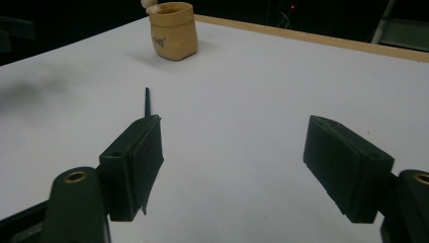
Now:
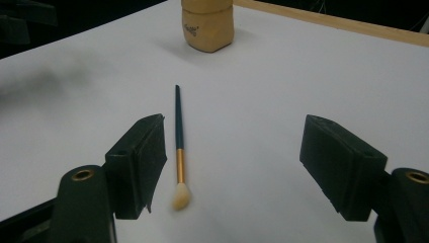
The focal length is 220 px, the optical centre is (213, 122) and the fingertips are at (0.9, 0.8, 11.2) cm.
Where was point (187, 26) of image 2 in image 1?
[156, 38]
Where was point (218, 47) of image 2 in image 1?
[184, 55]
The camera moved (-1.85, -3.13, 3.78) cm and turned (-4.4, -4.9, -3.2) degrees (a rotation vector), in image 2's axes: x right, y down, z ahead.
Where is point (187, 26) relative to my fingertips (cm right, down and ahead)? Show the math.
Same point in image 1: (156, 38)
Lens distortion: small
Corrected for the turn = (156, 38) rotated by (4.4, 4.9, 3.2) degrees = (179, 17)
Disparity in y = 17 − 26 = -9 px, too small to triangulate
Depth by eye ≈ 32.8 cm
Right of the camera = (x − centre x) × depth / focal length = (187 − 213) × 32.8 / 220 = -3.9 cm
Down from the camera = (y − centre y) × depth / focal length = (26 − 122) × 32.8 / 220 = -14.3 cm
Offset = (right, down, depth) − fingertips = (-3.9, -14.3, 32.8) − (0.9, 0.8, 11.2) = (-4.8, -15.1, 21.6) cm
Would closing now pinch that exact spot? no
